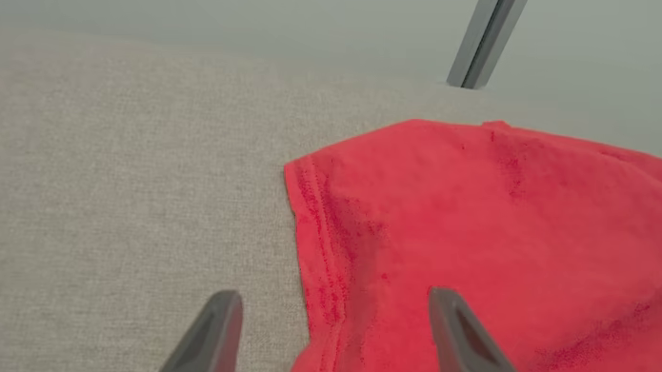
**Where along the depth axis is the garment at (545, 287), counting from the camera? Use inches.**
7.3 inches.

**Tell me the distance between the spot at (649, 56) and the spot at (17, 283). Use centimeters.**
About 88.9 centimeters apart.

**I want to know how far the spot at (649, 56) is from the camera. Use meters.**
It's roughly 0.761 meters from the lens.

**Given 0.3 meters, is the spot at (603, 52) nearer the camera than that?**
No.

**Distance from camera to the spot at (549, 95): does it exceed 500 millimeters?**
Yes.

